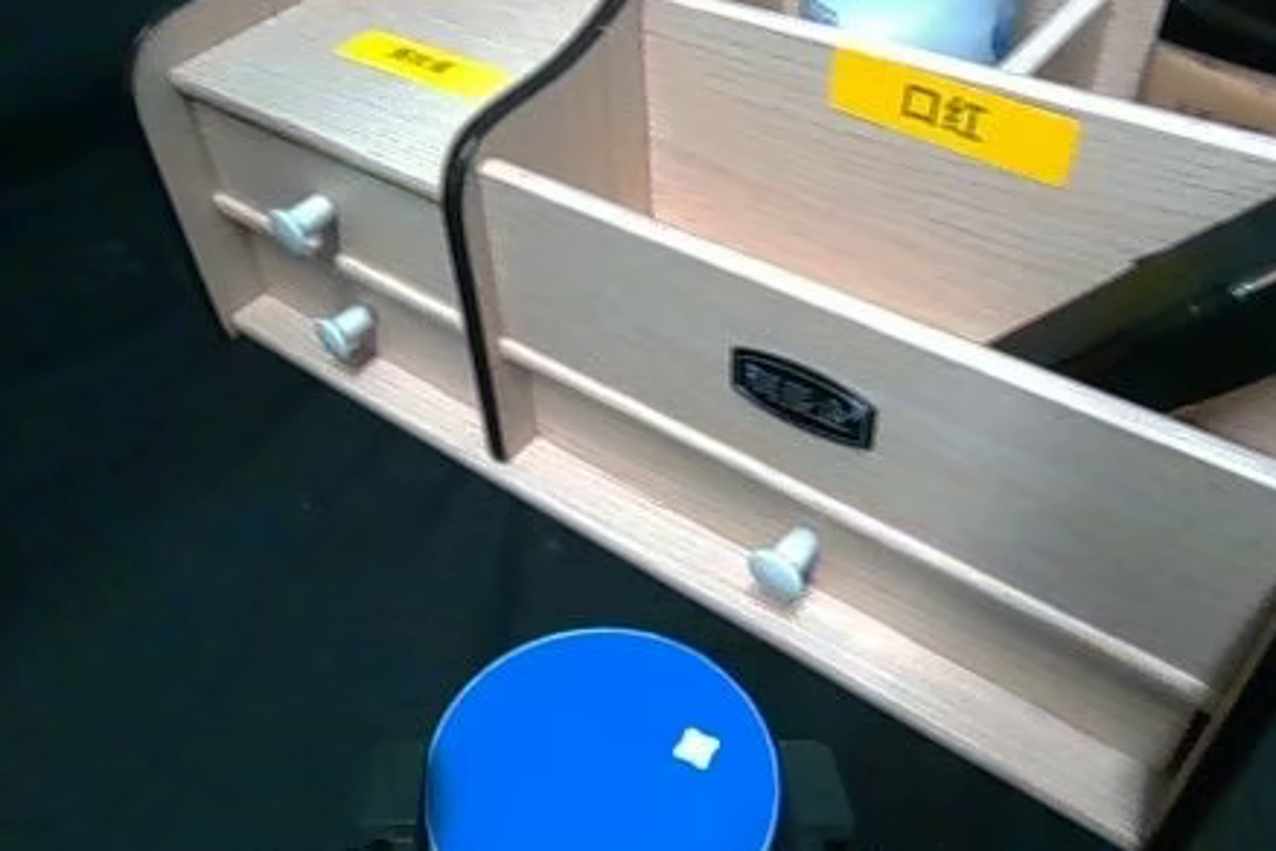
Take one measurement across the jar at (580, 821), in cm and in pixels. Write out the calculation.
Actual size ~ 4.5 cm
Endpoints: (426, 821), (773, 821)
Apparent size = 773 - 426 = 347 px
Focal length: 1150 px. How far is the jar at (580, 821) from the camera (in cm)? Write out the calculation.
Distance = focal length * actual size / apparent size = 1150 * 4.5 / 347 = 14.9 cm
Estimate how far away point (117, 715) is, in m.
0.256
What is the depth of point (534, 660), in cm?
16.4
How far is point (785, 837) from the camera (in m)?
0.149
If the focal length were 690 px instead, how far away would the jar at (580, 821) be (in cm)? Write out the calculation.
Distance = focal length * actual size / apparent size = 690 * 4.5 / 347 = 8.9 cm
